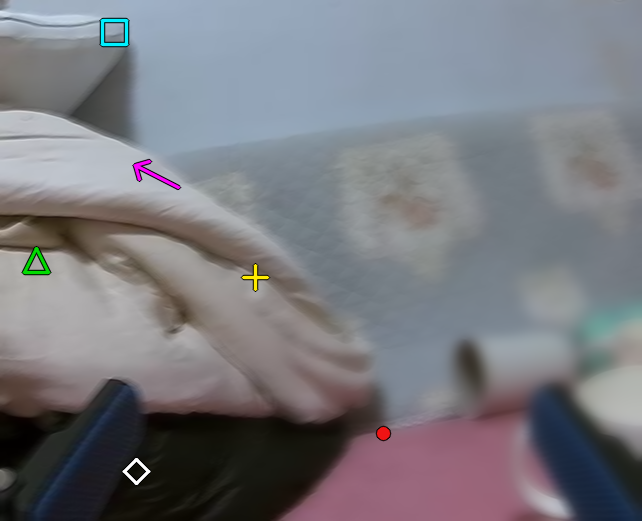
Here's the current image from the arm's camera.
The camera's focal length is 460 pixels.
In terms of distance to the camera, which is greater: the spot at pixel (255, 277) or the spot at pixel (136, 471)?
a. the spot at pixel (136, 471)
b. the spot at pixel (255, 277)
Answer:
b
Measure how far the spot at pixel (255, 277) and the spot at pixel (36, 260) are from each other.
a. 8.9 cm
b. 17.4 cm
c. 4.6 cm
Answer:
b
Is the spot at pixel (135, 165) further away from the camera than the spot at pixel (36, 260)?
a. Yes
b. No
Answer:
a
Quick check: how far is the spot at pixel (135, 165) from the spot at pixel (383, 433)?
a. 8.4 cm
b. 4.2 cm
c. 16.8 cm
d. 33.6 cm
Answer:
d
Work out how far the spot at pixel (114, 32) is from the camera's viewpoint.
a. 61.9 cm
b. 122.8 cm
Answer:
a
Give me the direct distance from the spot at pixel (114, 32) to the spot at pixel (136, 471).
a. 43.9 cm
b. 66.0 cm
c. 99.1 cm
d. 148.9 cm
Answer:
b
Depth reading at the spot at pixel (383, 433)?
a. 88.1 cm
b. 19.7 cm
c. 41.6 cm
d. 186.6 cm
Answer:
c
